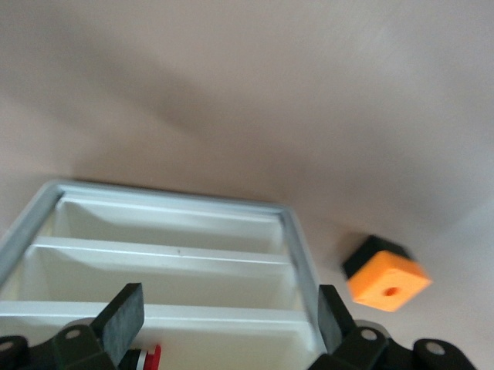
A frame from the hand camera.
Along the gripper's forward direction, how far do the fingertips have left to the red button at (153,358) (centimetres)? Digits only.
7.3
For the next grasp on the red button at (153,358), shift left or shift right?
left
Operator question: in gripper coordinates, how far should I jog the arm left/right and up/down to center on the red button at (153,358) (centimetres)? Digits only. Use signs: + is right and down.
[-6.8, 8.4]
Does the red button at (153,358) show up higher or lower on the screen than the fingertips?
lower
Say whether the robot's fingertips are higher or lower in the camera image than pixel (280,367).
higher
